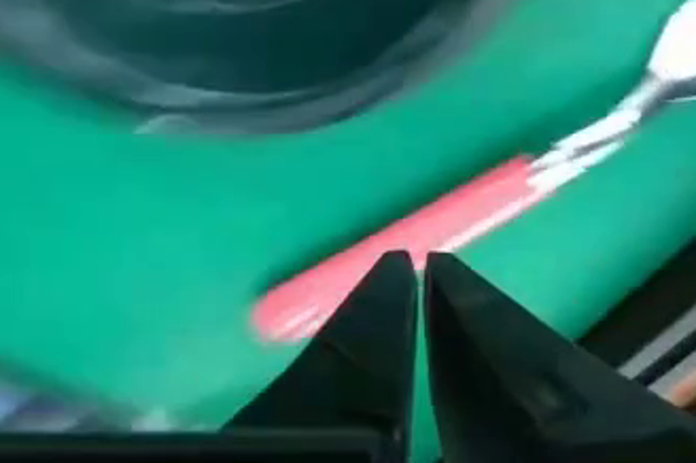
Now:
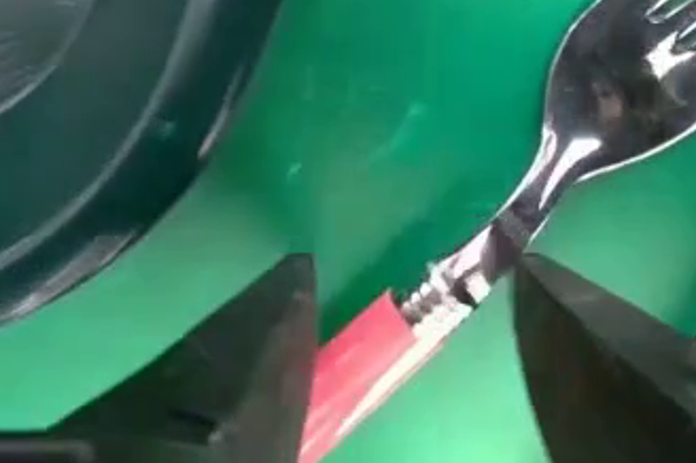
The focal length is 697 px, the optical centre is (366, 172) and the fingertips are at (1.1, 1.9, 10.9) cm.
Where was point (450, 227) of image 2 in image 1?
[572, 119]
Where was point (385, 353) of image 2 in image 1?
[508, 194]
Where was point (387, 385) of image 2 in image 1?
[506, 214]
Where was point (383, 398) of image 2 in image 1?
[502, 222]
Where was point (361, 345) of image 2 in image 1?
[495, 186]
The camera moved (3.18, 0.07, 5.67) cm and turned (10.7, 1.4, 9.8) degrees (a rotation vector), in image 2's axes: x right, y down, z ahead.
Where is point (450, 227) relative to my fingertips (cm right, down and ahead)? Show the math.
In image 1: (572, 119)
Lens distortion: small
Without the rotation = (572, 119) rotated by (-10.7, -1.4, -9.8) degrees = (553, 216)
Disparity in x = 553 - 450 = 103 px
Pixels from centre = 553 - 366 = 187 px
Depth = (focal length · move right - pixels from centre · move ahead) / disparity = (697 · 3.18 - 187 · 5.67) / 103 = (2216.46 - 1060.29) / 103 = 1156.17 / 103 = 11.2 cm
Right of the camera = (x - centre x) · depth / focal length = (450 - 366) · 11.2 / 697 = 1.3 cm
Down from the camera = (y - centre y) · depth / focal length = (227 - 172) · 11.2 / 697 = 0.9 cm
From the fingertips = (right, down, depth) - fingertips = (1.3, 0.9, 11.2) - (1.1, 1.9, 10.9) = (0.2, -1.0, 0.3) cm
Would the fingertips close on that exact spot? maybe
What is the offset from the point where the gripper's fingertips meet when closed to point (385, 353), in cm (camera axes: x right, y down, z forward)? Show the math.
In image 1: (508, 194)
Lens distortion: small
Without the rotation = (508, 194) rotated by (-10.7, -1.4, -9.8) degrees = (506, 302)
Disparity in x = 506 - 385 = 121 px
Pixels from centre = 506 - 366 = 140 px
Depth = (focal length · move right - pixels from centre · move ahead) / disparity = (697 · 3.18 - 140 · 5.67) / 121 = (2216.46 - 793.8) / 121 = 1422.66 / 121 = 11.8 cm
Right of the camera = (x - centre x) · depth / focal length = (385 - 366) · 11.8 / 697 = 0.3 cm
Down from the camera = (y - centre y) · depth / focal length = (353 - 172) · 11.8 / 697 = 3.1 cm
From the fingertips = (right, down, depth) - fingertips = (0.3, 3.1, 11.8) - (1.1, 1.9, 10.9) = (-0.8, 1.2, 0.9) cm
Would the fingertips close on that exact spot? maybe
